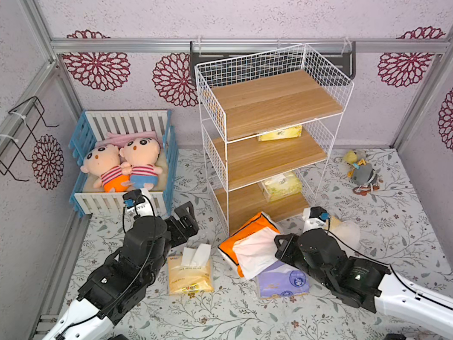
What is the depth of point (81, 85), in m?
1.07
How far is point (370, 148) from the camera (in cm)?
125.4
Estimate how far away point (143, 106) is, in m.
1.14
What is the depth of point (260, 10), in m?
0.89
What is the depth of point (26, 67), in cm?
87.0
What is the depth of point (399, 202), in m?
1.08
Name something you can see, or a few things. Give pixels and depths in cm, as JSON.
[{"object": "small grey yellow plush toy", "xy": [362, 173], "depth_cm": 108.6}, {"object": "plush doll blue shorts", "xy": [142, 155], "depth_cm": 100.9}, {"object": "plush doll orange shorts", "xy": [104, 162], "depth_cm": 102.0}]
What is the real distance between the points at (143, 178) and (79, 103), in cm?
37.4
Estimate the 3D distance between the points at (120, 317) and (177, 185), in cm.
64.5
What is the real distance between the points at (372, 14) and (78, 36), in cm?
85.7
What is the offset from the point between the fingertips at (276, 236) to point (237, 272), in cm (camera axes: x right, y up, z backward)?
-9.7, -8.3, 2.3
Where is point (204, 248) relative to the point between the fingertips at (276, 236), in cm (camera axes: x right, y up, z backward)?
-18.4, -4.3, -6.5
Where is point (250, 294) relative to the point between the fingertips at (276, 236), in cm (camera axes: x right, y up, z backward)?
-5.9, -17.6, -8.5
